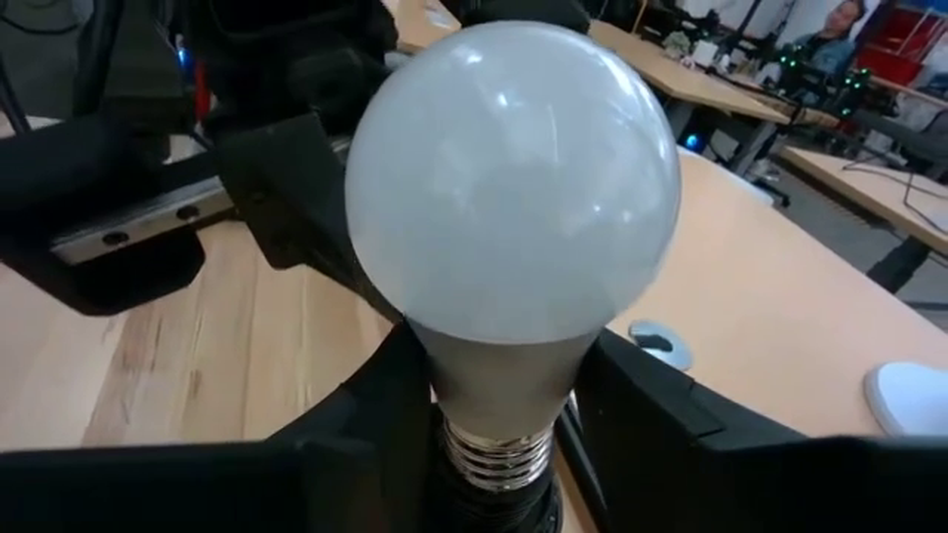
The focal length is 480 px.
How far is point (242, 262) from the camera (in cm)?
48.0
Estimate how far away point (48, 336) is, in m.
0.358
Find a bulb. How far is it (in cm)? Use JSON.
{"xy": [514, 182], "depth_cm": 6.9}
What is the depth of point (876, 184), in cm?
135.0
